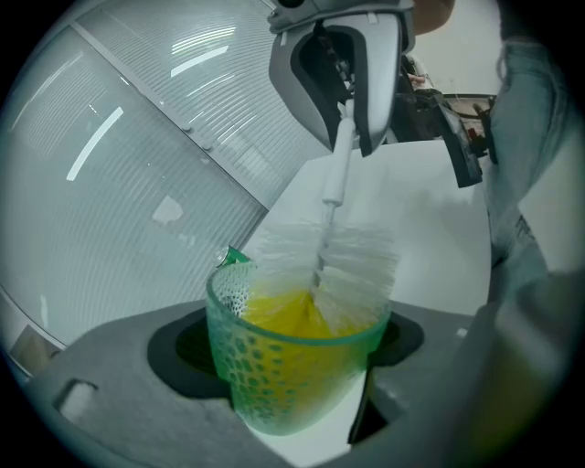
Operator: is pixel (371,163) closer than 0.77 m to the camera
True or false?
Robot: True.
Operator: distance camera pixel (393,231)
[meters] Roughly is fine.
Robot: 0.21 m.
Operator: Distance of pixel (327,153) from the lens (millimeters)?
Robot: Depth: 804 mm.
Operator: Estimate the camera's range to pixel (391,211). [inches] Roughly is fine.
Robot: I'd say 9 in.
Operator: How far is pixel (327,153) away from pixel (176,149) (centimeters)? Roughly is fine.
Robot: 80 cm
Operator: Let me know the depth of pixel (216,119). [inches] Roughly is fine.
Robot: Around 15 in.
